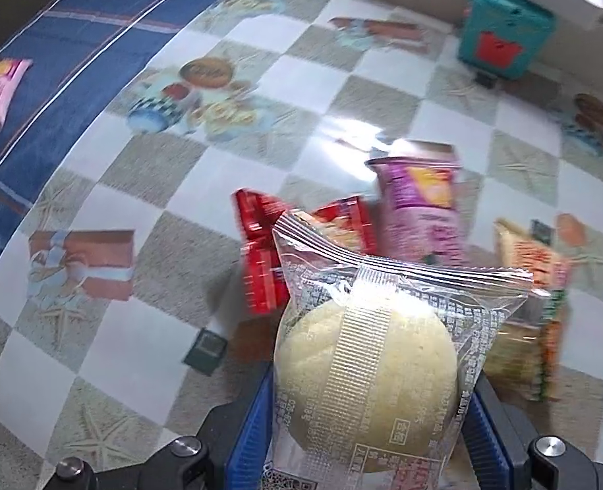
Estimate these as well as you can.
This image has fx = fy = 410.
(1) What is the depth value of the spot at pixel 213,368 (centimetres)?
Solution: 21.6 cm.
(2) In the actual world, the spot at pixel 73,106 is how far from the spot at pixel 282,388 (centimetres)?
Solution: 33.5 cm.
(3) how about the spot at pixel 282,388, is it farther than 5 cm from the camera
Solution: Yes.
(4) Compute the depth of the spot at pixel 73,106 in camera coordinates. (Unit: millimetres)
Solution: 310 mm.
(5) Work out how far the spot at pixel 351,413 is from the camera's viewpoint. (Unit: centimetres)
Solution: 9.1 cm.
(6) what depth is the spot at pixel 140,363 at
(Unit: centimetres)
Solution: 21.5 cm.
